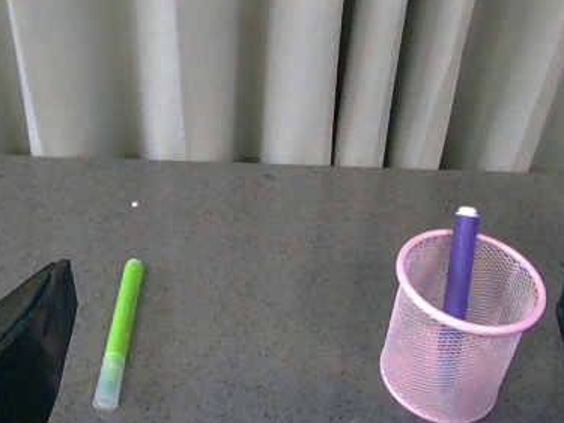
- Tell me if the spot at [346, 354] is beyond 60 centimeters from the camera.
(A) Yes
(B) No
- B
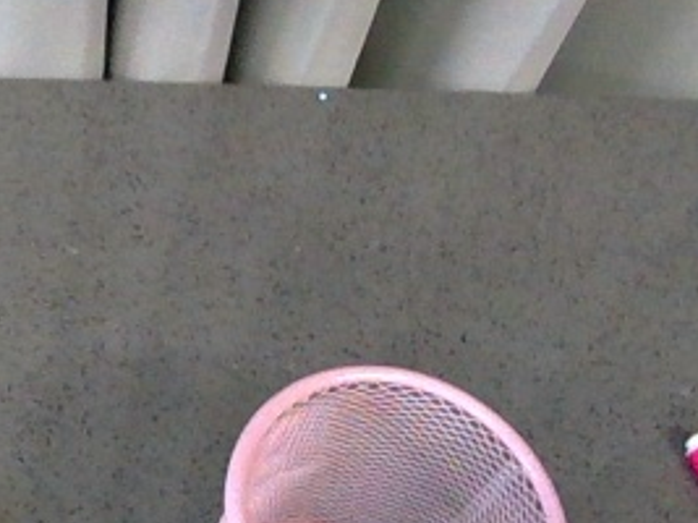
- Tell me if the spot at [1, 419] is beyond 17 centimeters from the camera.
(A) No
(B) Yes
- B
